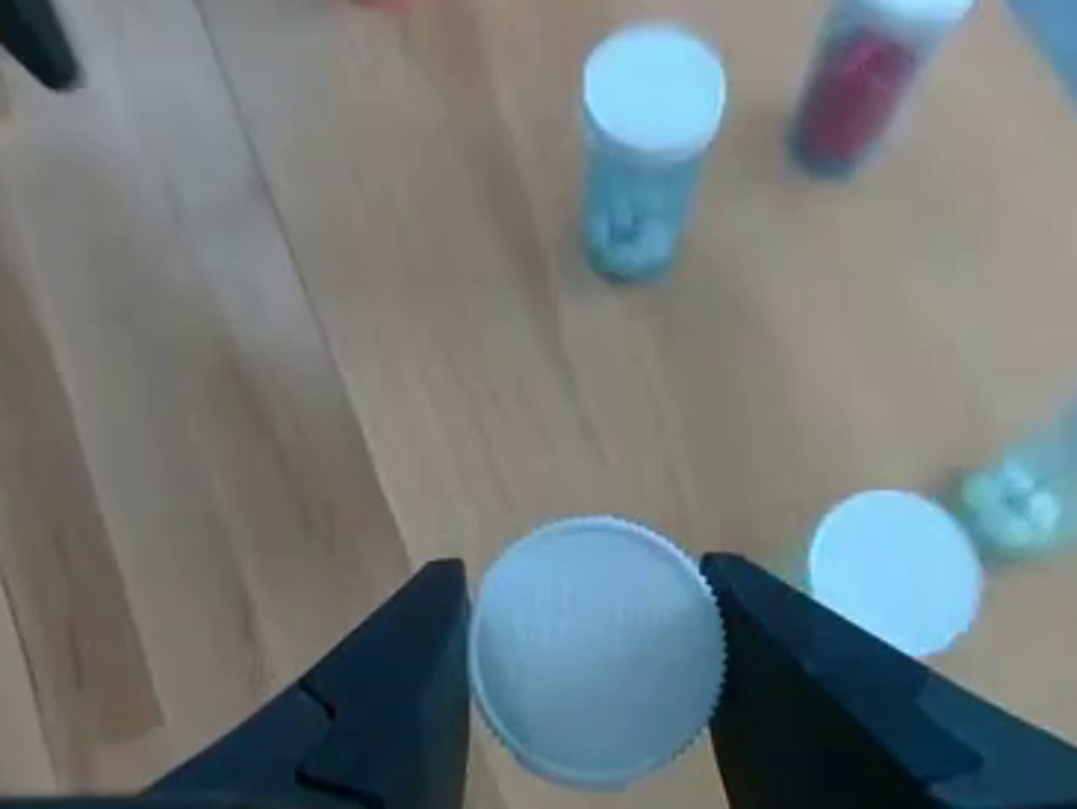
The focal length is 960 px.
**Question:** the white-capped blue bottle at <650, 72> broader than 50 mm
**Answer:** No.

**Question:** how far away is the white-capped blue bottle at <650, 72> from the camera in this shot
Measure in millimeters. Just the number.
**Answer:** 177

